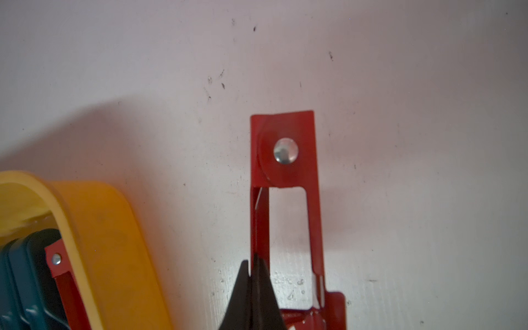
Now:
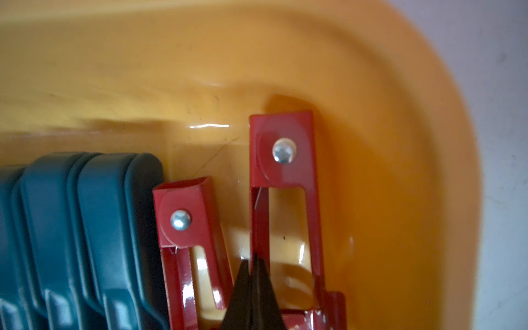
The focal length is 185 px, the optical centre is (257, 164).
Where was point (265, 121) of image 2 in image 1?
moved
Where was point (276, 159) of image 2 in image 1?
moved
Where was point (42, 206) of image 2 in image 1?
out of view
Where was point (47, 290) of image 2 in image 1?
out of view
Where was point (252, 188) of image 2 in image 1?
on the gripper
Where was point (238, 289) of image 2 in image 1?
on the gripper
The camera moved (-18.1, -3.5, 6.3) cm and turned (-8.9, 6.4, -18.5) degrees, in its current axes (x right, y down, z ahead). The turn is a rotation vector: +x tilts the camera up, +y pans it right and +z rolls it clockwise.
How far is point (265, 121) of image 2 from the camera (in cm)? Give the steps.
In image 1: it moved, so can't triangulate
Estimated depth: about 8.0 cm
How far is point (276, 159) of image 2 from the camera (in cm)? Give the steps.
In image 1: it moved, so can't triangulate
Estimated depth: about 7.9 cm
